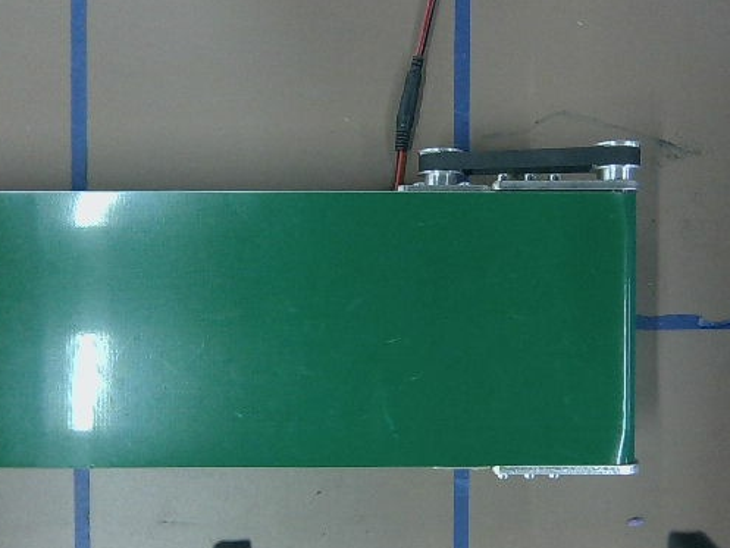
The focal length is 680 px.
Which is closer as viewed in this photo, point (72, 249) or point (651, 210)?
point (72, 249)

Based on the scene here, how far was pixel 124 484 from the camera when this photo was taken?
43.8 centimetres

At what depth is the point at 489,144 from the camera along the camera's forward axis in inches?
16.88

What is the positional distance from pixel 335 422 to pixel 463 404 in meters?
0.070

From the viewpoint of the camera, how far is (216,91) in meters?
0.436

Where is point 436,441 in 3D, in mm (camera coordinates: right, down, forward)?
(39, 91, 363)

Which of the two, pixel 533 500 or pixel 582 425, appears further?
pixel 533 500

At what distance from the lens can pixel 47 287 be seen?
37.4 cm

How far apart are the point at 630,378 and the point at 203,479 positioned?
0.883ft

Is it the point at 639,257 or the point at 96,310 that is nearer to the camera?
the point at 96,310

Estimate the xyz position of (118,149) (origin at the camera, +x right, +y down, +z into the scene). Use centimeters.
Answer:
(-15.4, -7.8, 43.8)

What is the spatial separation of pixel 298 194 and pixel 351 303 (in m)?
0.065

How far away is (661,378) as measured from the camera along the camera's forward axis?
424mm

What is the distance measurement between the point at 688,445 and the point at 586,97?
0.233 meters

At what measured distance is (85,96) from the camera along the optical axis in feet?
1.441

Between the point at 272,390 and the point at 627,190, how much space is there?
220mm

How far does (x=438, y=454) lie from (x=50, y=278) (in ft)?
0.749

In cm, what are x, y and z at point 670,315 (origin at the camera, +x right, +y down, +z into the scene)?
(19.6, 2.6, 42.4)

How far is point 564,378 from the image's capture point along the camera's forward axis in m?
0.361

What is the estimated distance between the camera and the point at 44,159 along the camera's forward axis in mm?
440

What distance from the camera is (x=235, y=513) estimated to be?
0.435 metres
